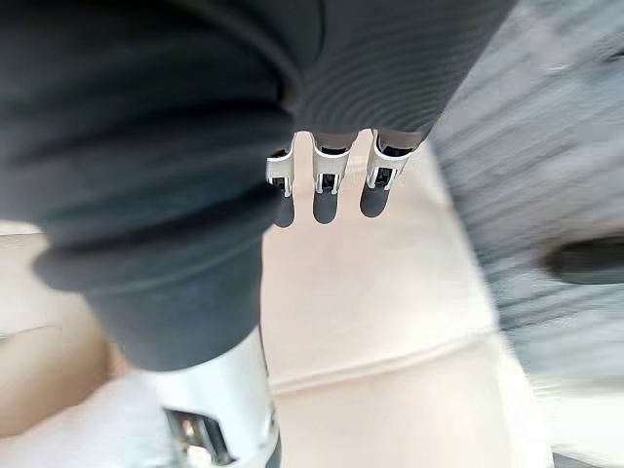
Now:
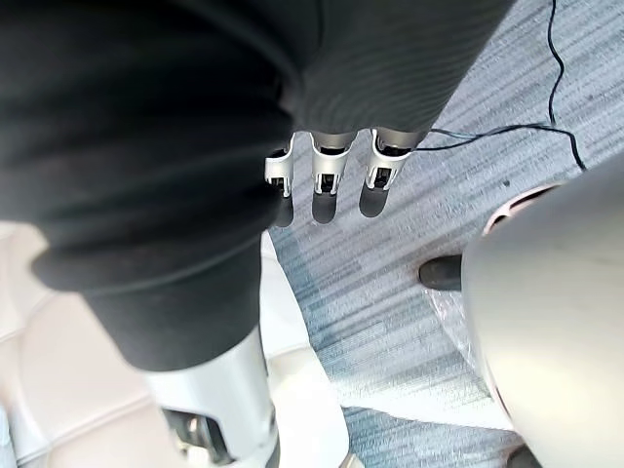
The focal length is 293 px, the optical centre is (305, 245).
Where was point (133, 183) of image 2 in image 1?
on the gripper
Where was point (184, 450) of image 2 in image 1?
on the gripper
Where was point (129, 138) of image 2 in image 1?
on the gripper
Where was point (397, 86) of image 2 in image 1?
on the gripper
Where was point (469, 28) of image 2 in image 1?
on the gripper
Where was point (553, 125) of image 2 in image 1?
out of view
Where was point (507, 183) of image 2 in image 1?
out of view
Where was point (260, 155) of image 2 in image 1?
on the gripper
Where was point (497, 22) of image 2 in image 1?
on the gripper
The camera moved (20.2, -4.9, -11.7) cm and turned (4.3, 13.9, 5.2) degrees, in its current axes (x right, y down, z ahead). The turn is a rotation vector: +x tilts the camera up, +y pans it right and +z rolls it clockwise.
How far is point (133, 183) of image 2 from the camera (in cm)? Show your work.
In image 1: it moves with the camera, so can't triangulate
Depth ≈ 4.8 cm
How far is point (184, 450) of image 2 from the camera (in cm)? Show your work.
In image 1: it moves with the camera, so can't triangulate
Depth ≈ 7.4 cm
